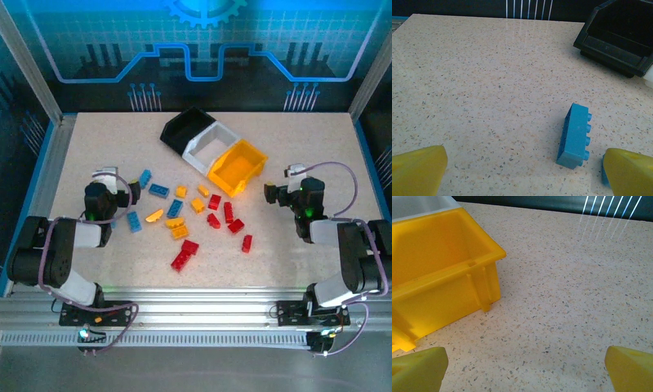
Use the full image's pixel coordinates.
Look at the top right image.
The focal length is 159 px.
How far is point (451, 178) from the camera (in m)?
0.15
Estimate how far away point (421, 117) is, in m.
0.19
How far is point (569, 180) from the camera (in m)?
0.16
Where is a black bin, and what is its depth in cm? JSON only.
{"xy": [620, 40], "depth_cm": 34.1}
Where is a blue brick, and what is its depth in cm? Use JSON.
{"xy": [575, 136], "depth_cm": 15.6}
